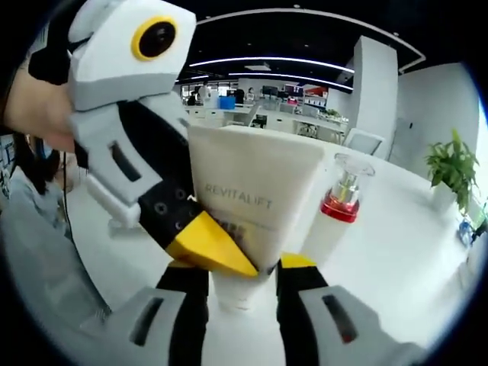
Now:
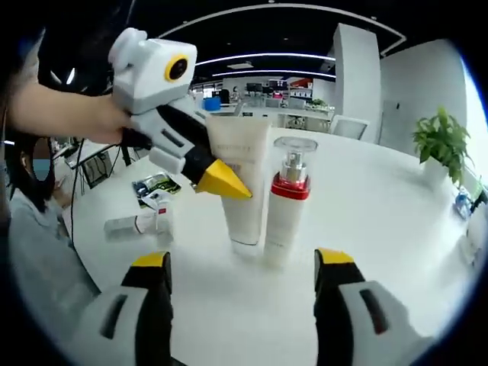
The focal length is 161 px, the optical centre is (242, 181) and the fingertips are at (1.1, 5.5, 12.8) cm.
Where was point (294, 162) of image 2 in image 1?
[350, 183]
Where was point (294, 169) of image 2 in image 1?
[348, 190]
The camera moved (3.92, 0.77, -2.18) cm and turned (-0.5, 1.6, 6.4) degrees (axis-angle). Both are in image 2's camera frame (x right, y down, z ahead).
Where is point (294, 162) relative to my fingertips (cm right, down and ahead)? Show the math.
Match in image 1: (350, 183)
Lens distortion: too large to triangulate
Depth by eye: about 13.5 cm
Right of the camera: about 4.5 cm
Down from the camera: about -1.7 cm
From the fingertips = (right, down, depth) - fingertips = (4.5, -1.7, 13.5) - (1.1, 5.5, 12.8) = (3.4, -7.2, 0.7) cm
Between the fingers? no
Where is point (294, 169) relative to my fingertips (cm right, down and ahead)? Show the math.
Match in image 1: (348, 190)
Lens distortion: too large to triangulate
Depth by eye: about 13.8 cm
Right of the camera: about 4.6 cm
Down from the camera: about -1.1 cm
From the fingertips = (right, down, depth) - fingertips = (4.6, -1.1, 13.8) - (1.1, 5.5, 12.8) = (3.5, -6.6, 1.0) cm
Between the fingers? no
